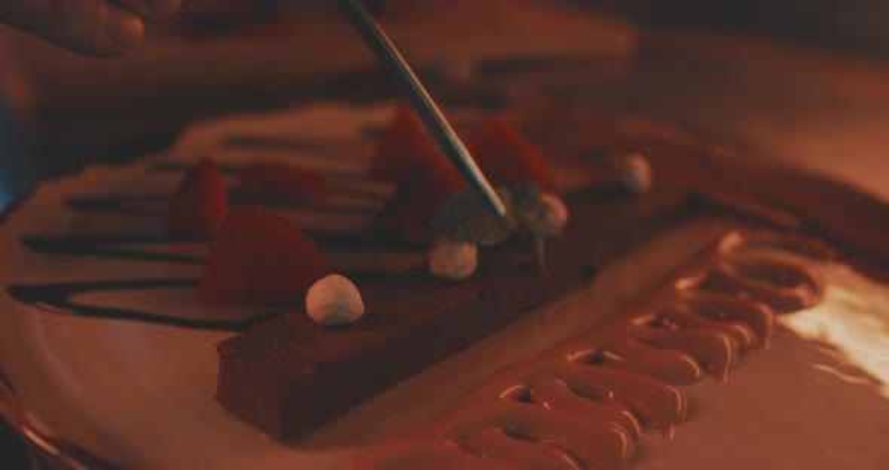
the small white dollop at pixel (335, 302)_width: 13 millimeters
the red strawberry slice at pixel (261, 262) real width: 30 millimeters
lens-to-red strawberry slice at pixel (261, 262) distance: 336 millimeters
